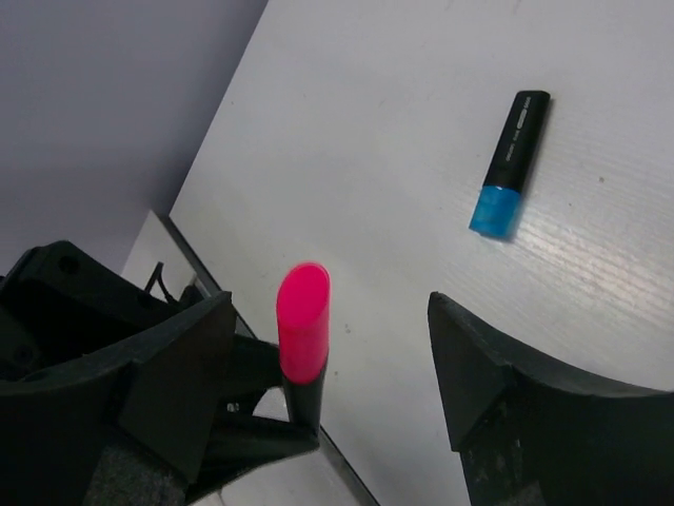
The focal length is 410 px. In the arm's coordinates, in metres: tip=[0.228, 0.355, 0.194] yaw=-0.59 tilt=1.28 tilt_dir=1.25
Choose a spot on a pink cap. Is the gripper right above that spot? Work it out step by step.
Pink cap: at (303, 316)
Going straight down, the gripper lands at: (508, 338)
Error right in the image ≈ 0.012 m (measured parallel to the ground, though from here the point appears left of the landing spot)
Error up in the image ≈ -0.009 m (measured parallel to the ground, though from here the point appears above the landing spot)
Image right, in the arm's axes = (cos(yaw), sin(yaw)) = (cos(-0.59), sin(-0.59)) = (0.831, -0.556)
Image up, in the arm's axes = (-sin(yaw), cos(yaw)) = (0.556, 0.831)
Move = error right × image right + error up × image up = 0.012 × (0.831, -0.556) + (-0.009) × (0.556, 0.831) = (0.005, -0.014) m
Goal = tip + move = (0.228, 0.355) + (0.005, -0.014) = (0.233, 0.341) m
Distance to move = √(0.005² + (-0.014)²) = 0.015 m
Lined up (within 0.02 m)? 0.015 < 0.02, so yes
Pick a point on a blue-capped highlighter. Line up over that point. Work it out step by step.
Blue-capped highlighter: at (510, 163)
Going straight down, the gripper lands at: (508, 338)
Error right in the image ≈ 0.021 m
Error up in the image ≈ 0.114 m
Image right, in the arm's axes = (cos(yaw), sin(yaw)) = (cos(-0.59), sin(-0.59)) = (0.831, -0.556)
Image up, in the arm's axes = (-sin(yaw), cos(yaw)) = (0.556, 0.831)
Move = error right × image right + error up × image up = 0.021 × (0.831, -0.556) + 0.114 × (0.556, 0.831) = (0.081, 0.083) m
Goal = tip + move = (0.228, 0.355) + (0.081, 0.083) = (0.309, 0.438) m
Distance to move = √(0.081² + 0.083²) = 0.116 m
Lined up already (within 0.02 m)? 0.116 ≥ 0.02, so no
